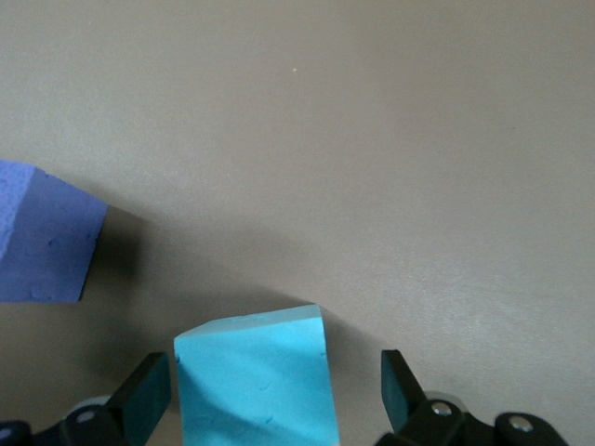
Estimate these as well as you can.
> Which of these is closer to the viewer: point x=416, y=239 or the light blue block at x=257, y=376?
the light blue block at x=257, y=376
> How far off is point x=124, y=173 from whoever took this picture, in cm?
21.6 centimetres
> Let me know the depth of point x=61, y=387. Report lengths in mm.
200 millimetres
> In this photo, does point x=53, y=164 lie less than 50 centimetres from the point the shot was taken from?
yep
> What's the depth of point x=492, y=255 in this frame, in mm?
206 millimetres
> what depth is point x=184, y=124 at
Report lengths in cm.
21.9 centimetres
